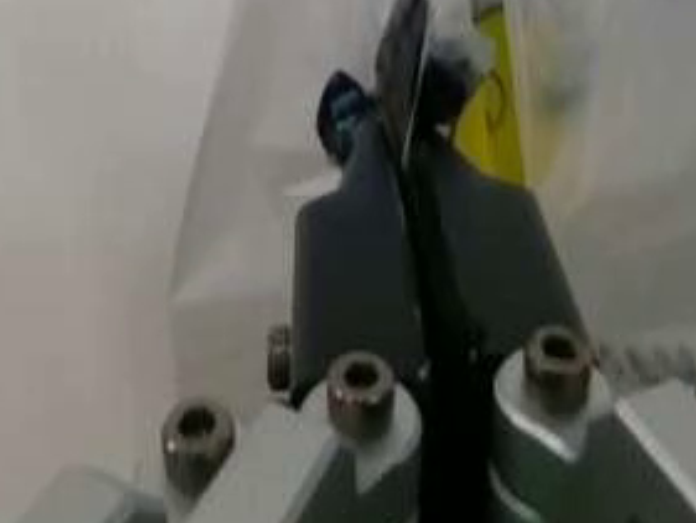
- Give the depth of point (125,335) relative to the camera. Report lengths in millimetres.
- Maybe 640 millimetres.
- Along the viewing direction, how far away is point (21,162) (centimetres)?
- It's roughly 63 centimetres from the lens.
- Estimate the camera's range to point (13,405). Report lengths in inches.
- I'd say 28 inches.
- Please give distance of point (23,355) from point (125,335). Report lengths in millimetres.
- Approximately 122 millimetres.
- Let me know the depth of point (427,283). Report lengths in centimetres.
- Approximately 11 centimetres.
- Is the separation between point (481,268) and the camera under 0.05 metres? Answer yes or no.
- No.
